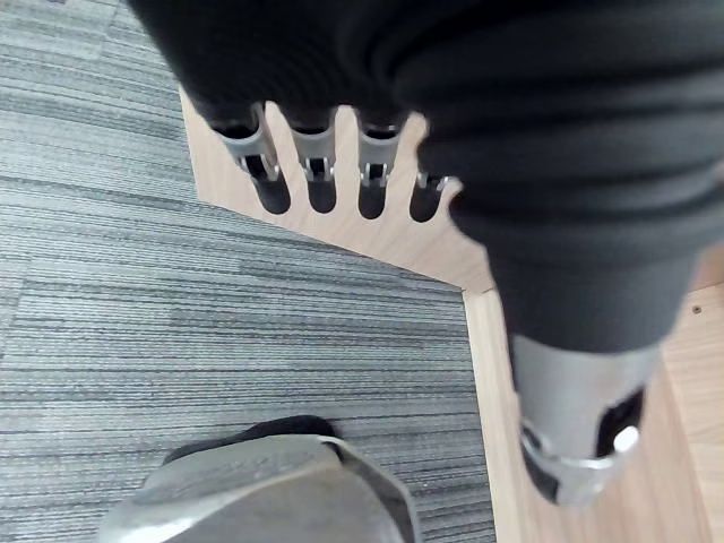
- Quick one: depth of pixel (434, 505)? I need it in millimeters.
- About 456 mm from the camera.
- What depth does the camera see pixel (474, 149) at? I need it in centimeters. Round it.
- The camera is 5 cm from pixel (474, 149).
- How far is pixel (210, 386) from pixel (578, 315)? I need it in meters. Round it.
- They're about 0.45 m apart.
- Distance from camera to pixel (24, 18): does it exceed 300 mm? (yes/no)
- yes
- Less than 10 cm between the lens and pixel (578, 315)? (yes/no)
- yes
